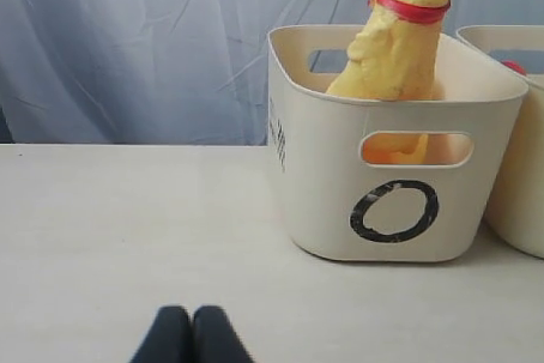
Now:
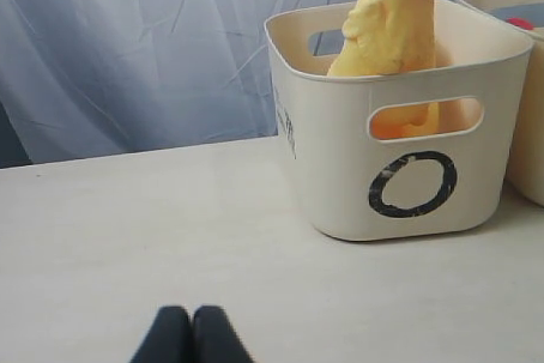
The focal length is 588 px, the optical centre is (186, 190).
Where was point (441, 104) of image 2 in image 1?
[431, 136]
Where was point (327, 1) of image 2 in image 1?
[330, 21]
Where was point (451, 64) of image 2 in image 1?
[445, 98]
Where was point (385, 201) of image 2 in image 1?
[366, 224]
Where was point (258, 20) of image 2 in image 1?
[260, 30]
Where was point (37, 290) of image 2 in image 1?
[10, 270]
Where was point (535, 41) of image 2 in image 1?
[529, 87]
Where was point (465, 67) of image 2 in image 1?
[460, 103]
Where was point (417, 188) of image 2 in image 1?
[398, 215]
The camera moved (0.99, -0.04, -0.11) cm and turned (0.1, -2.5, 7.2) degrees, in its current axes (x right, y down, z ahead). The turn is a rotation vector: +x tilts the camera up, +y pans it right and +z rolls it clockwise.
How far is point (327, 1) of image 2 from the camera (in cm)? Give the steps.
Same point in image 1: (330, 21)
Lens distortion: small
Corrected for the turn = (330, 21) rotated by (-0.1, 2.5, -7.2) degrees = (335, 2)
Shift in x = 335 − 327 = 8 px, too small to triangulate
Estimated depth ≈ 79.6 cm
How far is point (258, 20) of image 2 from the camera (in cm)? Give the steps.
Same point in image 1: (260, 30)
Lens distortion: small
Corrected for the turn = (260, 30) rotated by (-0.1, 2.5, -7.2) degrees = (265, 21)
Shift in x = 265 − 258 = 7 px, too small to triangulate
Estimated depth ≈ 81.1 cm
